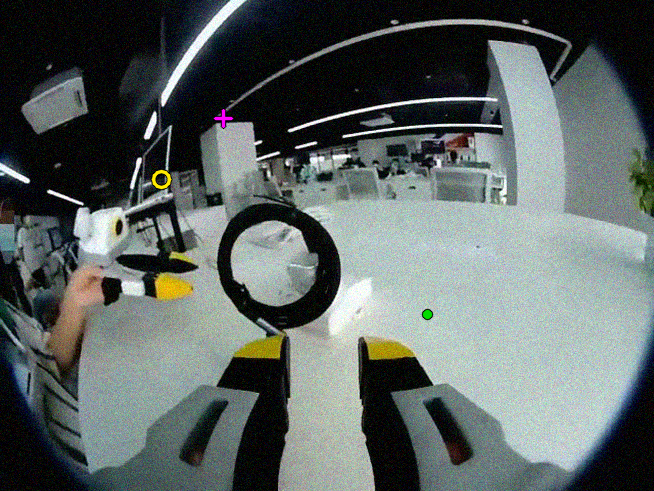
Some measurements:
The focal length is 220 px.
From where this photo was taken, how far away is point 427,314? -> 21.3 cm
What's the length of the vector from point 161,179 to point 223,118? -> 454.1 cm
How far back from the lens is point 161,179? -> 54.8 cm
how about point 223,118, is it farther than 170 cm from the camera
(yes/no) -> Yes
